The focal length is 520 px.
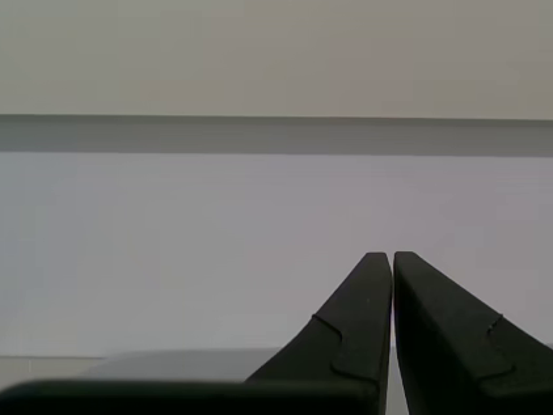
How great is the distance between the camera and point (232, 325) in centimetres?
61.1

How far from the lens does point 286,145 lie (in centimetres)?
52.3

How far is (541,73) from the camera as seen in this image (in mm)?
427

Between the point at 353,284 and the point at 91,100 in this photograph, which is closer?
the point at 353,284

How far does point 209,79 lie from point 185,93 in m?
0.026

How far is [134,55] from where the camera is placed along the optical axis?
459 millimetres

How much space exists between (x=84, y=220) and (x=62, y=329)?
0.481ft

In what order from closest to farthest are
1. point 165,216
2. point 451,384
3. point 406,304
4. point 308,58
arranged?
point 451,384
point 406,304
point 308,58
point 165,216

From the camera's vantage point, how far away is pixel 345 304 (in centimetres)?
7.8

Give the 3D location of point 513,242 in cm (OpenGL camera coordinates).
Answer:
(25.8, -3.9, -53.8)

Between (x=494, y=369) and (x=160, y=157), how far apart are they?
50.9cm

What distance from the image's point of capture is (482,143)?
500 millimetres

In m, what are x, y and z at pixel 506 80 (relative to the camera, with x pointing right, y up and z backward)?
(0.204, 0.113, -0.432)

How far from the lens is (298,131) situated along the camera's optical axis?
0.516 metres

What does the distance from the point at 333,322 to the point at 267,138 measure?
458mm

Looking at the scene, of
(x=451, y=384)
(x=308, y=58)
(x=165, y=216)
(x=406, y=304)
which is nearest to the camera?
(x=451, y=384)

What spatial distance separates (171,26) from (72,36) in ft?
0.283

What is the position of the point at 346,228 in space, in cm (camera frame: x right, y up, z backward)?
(7.6, -2.2, -55.1)

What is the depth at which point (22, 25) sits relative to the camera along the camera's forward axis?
1.511 ft

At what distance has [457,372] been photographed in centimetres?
6.1

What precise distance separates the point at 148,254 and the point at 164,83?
205 mm

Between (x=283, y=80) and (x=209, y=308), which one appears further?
(x=209, y=308)
